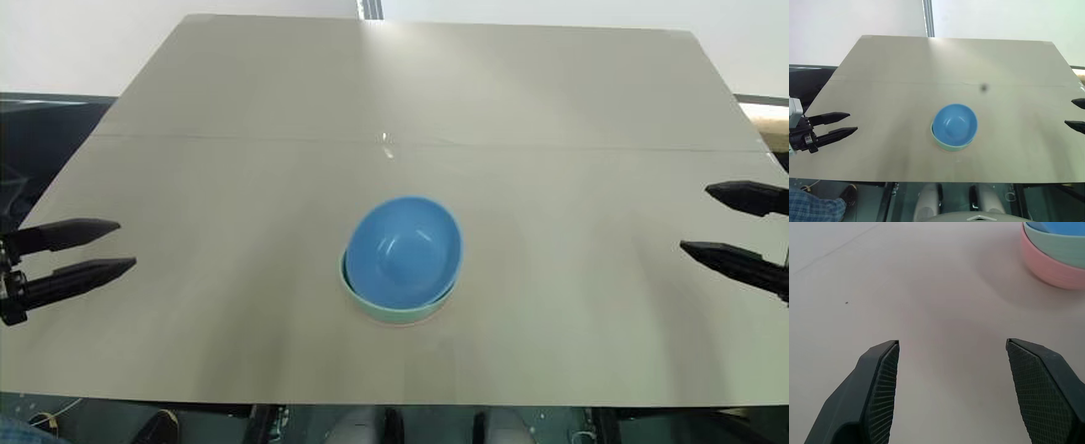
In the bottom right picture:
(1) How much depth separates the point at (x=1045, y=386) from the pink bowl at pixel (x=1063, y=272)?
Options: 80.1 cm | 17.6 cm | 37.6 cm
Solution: 17.6 cm
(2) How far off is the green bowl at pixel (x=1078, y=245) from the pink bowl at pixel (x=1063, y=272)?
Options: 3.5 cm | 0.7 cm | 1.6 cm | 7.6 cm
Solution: 3.5 cm
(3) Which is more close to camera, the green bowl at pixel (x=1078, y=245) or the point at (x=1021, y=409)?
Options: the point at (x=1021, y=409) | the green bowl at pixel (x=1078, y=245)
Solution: the point at (x=1021, y=409)
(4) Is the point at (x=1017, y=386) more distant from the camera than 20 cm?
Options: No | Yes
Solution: No
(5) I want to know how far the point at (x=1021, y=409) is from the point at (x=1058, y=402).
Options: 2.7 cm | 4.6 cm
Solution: 2.7 cm
